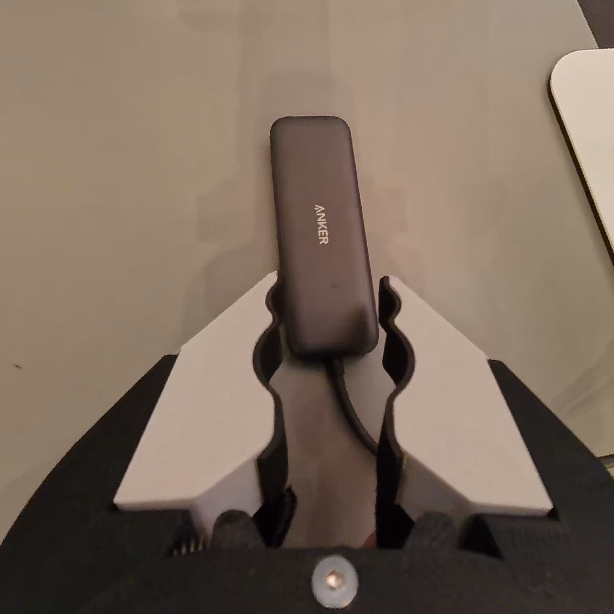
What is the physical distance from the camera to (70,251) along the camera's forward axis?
181 millimetres

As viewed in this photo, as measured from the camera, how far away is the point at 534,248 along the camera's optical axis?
18.9cm

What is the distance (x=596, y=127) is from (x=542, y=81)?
0.137ft

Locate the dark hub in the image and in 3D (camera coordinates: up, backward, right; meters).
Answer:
(324, 235), at (0.032, -0.175, 0.009)

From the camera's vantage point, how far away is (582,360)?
17.3cm

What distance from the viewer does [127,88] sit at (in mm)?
207

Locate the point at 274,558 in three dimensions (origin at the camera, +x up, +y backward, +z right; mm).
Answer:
(-34, -51, -4)

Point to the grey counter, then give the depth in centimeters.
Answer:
(72, 105), 20.3 centimeters

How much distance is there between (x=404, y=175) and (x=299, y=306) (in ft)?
0.305

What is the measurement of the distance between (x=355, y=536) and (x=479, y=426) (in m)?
0.103

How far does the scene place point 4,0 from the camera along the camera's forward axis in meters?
0.220

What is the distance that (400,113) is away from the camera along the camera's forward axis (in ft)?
0.688

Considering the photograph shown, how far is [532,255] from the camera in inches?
7.38

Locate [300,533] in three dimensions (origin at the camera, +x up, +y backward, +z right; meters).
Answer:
(-0.089, -0.150, -0.002)

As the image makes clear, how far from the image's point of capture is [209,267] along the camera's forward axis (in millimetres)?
181

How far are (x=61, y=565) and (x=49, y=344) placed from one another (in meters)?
0.135
